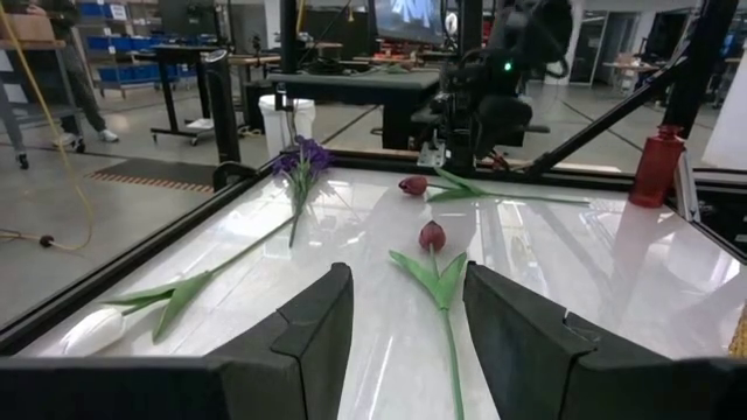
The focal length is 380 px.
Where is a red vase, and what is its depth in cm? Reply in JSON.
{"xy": [656, 163], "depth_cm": 62.5}
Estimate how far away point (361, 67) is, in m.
1.229
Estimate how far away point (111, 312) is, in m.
0.322
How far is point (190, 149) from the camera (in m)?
3.833
